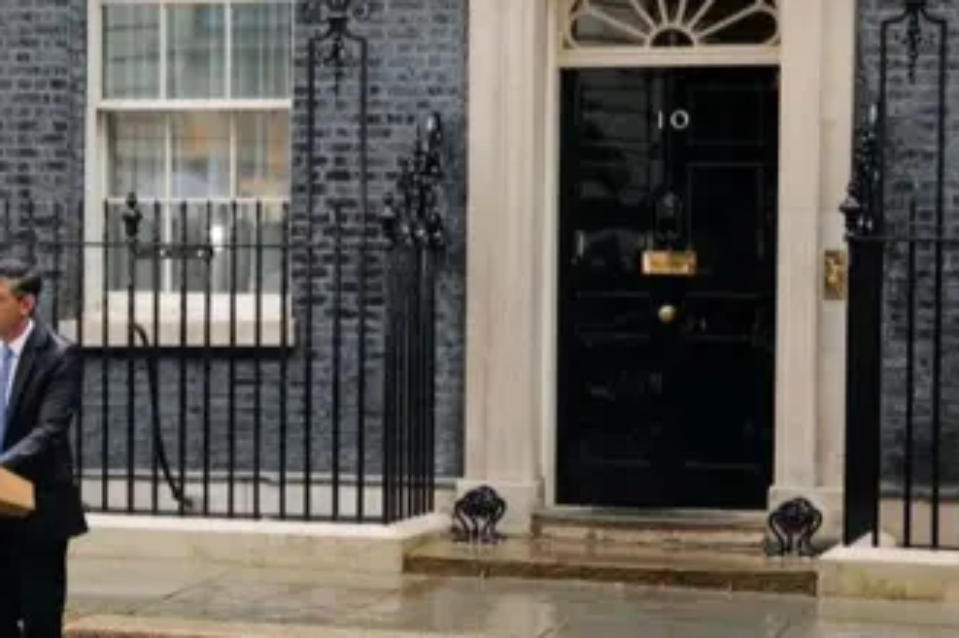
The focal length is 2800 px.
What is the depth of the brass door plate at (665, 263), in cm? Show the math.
Opposite edges: (640, 263), (697, 263)
Actual size: about 30.3 cm
Size in pixels = 697 - 640 = 57 px
Distance = focal length * actual size / size in pixels = 2800 * 30.3 / 57 = 1488.4 cm
